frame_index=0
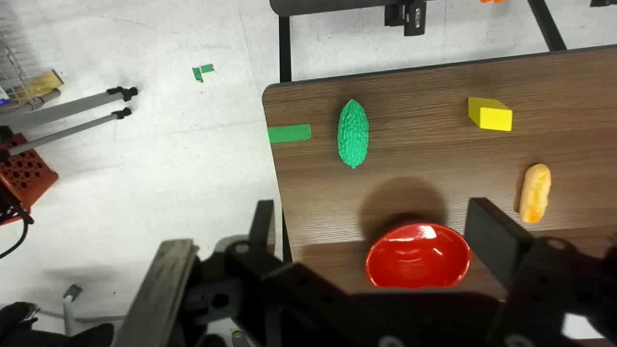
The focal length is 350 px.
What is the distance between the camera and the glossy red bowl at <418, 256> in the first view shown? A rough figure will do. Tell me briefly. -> Roughly 613 mm.
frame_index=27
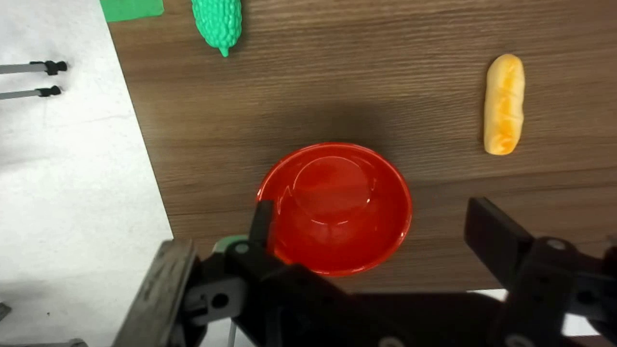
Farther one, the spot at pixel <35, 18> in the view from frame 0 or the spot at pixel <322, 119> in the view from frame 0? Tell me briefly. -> The spot at pixel <35, 18> in the view from frame 0 is further.
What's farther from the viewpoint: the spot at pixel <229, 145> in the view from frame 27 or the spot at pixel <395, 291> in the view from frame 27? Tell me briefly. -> The spot at pixel <395, 291> in the view from frame 27 is farther.
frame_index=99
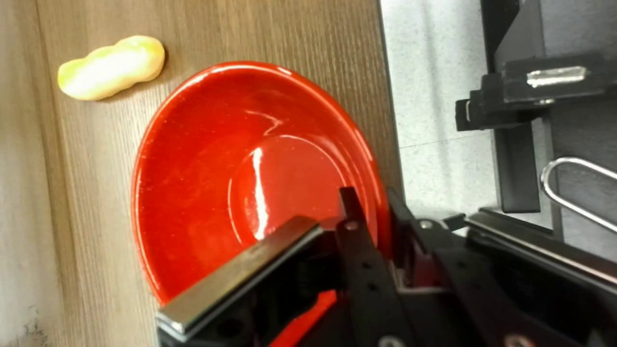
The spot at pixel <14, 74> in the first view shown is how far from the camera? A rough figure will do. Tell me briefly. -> I'd say 1226 mm.
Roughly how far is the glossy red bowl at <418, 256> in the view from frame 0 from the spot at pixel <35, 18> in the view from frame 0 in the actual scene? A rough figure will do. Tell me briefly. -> I'd say 1359 mm.
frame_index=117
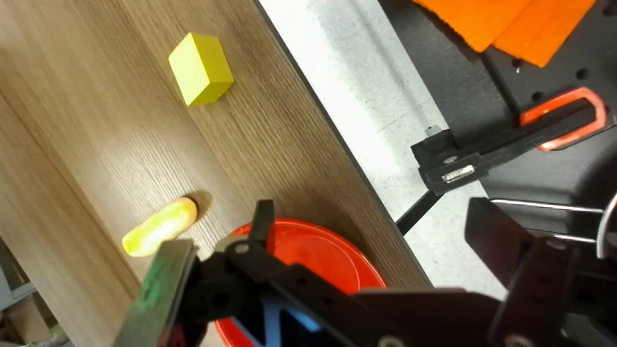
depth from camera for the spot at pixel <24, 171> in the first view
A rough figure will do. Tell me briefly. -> About 1309 mm from the camera.
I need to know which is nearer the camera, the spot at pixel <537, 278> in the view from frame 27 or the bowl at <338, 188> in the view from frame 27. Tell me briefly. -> The spot at pixel <537, 278> in the view from frame 27 is closest.
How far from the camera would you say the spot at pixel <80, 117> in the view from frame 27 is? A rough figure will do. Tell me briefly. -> It's roughly 1171 mm from the lens.
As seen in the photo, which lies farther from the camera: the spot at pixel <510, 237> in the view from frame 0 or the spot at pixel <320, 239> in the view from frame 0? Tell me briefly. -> The spot at pixel <320, 239> in the view from frame 0 is deeper.
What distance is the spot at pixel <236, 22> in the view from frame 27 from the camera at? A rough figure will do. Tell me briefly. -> It's roughly 322 mm from the lens.
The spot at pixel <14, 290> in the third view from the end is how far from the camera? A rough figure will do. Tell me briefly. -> Its depth is about 1521 mm.
